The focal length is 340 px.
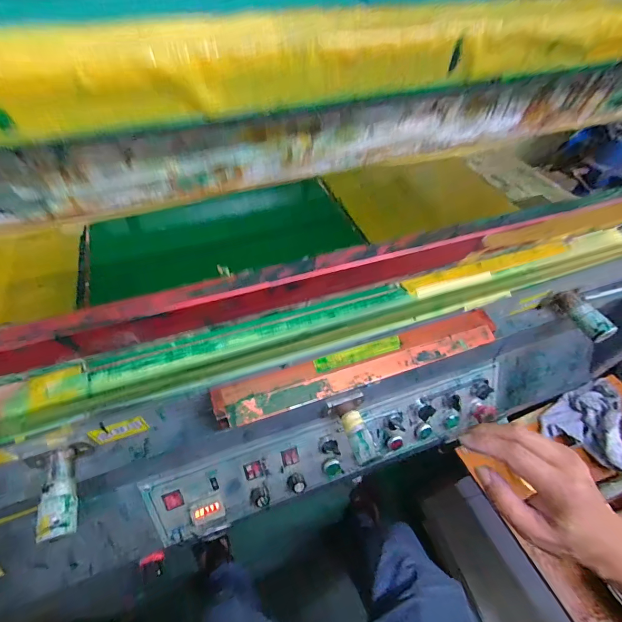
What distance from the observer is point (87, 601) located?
0.825 metres

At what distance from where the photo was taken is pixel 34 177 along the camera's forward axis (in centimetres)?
12.4

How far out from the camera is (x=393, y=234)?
71.1 centimetres

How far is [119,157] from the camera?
130 mm

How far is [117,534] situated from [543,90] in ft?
2.107

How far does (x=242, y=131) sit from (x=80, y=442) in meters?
0.399

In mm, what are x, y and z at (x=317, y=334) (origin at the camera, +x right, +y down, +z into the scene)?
(7, 33, 470)

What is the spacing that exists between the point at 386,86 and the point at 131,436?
1.448 ft

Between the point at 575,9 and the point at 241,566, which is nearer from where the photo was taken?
the point at 575,9

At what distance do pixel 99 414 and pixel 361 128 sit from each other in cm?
39.3

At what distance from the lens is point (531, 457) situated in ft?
0.964

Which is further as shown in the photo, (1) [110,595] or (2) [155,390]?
(1) [110,595]

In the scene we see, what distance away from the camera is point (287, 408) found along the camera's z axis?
1.327ft

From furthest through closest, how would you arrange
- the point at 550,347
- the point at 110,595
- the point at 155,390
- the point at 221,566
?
1. the point at 221,566
2. the point at 110,595
3. the point at 550,347
4. the point at 155,390

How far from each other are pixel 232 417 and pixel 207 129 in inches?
12.59

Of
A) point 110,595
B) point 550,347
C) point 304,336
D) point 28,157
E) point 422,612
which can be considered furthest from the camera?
point 110,595

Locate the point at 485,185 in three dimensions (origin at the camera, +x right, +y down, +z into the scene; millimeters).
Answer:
(350, -253, 727)

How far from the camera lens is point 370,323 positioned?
491 millimetres

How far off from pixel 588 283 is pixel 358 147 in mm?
732

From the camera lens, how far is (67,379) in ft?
1.271

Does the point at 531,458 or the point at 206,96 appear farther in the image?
the point at 531,458

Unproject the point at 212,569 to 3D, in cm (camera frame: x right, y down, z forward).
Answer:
(-29.1, 76.1, 96.7)

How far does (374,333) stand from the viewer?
490 millimetres
